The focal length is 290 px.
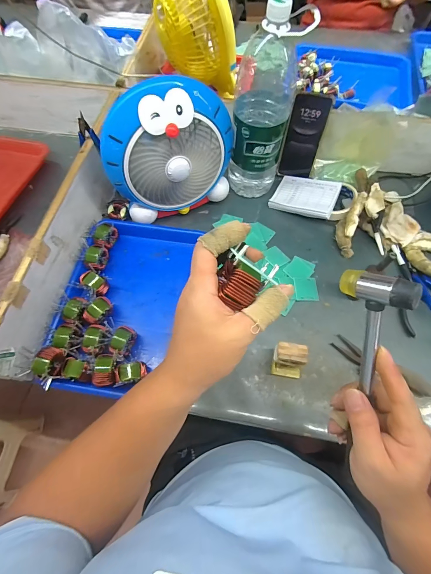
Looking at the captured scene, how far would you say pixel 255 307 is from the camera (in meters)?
0.26

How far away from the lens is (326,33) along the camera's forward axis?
40.63 inches

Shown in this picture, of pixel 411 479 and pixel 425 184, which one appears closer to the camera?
pixel 411 479

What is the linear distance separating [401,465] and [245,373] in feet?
0.86

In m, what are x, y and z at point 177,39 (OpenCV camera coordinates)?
(-0.085, -0.550, 0.641)

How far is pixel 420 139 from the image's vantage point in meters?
0.61

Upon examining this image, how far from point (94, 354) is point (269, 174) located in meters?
0.51

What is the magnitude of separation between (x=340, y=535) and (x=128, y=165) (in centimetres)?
56.8

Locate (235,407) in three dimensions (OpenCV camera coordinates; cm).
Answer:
(3.2, 19.6, 47.0)

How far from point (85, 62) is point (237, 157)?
428mm

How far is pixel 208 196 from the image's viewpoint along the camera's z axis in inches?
24.85

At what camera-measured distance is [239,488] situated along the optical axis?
0.33 metres

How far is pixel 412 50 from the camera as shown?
33.69 inches

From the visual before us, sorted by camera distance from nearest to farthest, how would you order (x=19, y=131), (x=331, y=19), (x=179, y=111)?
1. (x=179, y=111)
2. (x=19, y=131)
3. (x=331, y=19)

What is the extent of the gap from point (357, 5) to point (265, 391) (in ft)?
4.49

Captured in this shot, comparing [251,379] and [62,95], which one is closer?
[251,379]

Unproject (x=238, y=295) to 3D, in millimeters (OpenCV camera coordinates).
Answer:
(20, 8, 256)

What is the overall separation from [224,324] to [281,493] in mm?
220

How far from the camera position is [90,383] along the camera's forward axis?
457mm

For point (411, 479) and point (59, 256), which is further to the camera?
point (59, 256)

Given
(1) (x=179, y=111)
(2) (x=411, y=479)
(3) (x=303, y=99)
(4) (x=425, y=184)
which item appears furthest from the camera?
(4) (x=425, y=184)

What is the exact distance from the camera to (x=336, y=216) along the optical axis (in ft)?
1.99

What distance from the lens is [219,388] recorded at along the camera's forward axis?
47.8 centimetres
